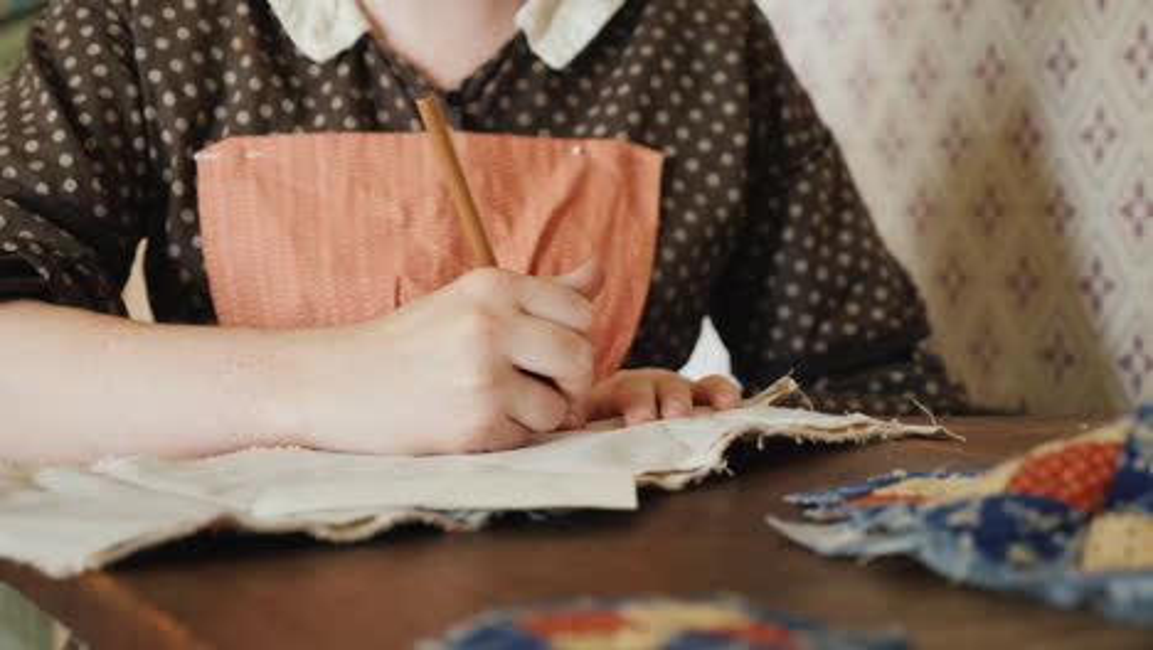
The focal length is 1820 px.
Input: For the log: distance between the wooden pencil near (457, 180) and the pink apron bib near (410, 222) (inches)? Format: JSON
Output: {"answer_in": 7.3}
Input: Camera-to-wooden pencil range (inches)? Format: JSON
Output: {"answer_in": 27.9}
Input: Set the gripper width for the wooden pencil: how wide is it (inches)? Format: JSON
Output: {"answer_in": 0.4}
